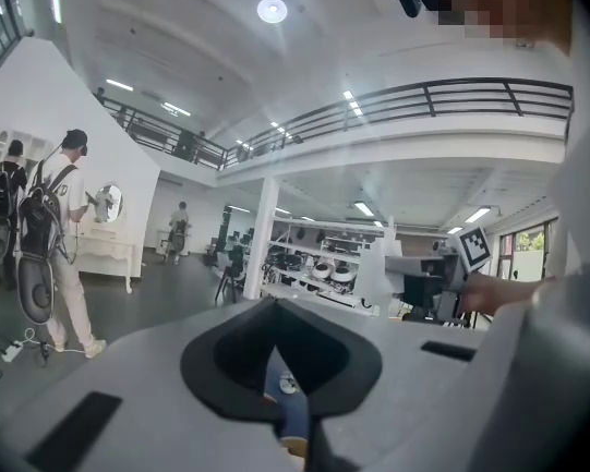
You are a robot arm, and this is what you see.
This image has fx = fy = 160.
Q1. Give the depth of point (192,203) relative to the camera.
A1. about 5069 millimetres

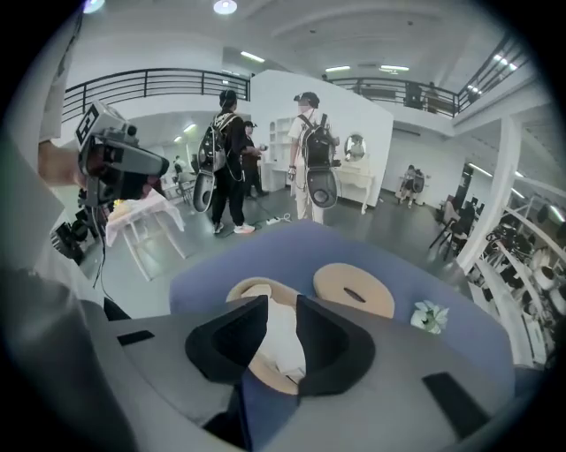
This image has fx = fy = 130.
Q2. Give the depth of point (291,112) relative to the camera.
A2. about 2682 millimetres

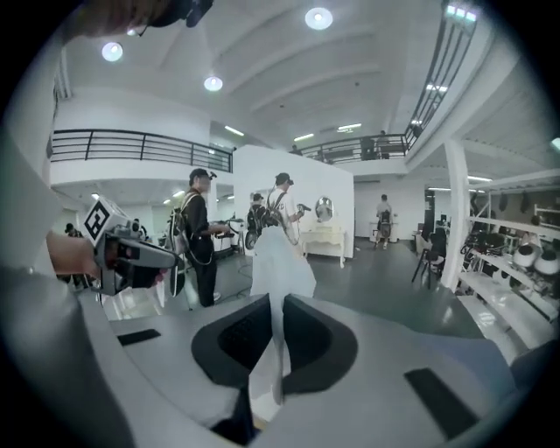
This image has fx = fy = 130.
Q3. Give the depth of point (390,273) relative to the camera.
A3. about 2107 millimetres

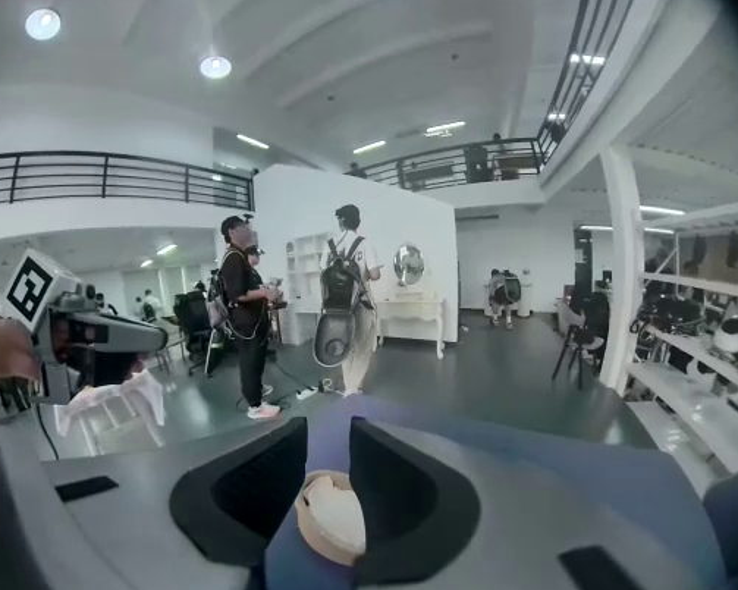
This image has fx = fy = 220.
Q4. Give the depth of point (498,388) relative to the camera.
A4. about 2120 millimetres

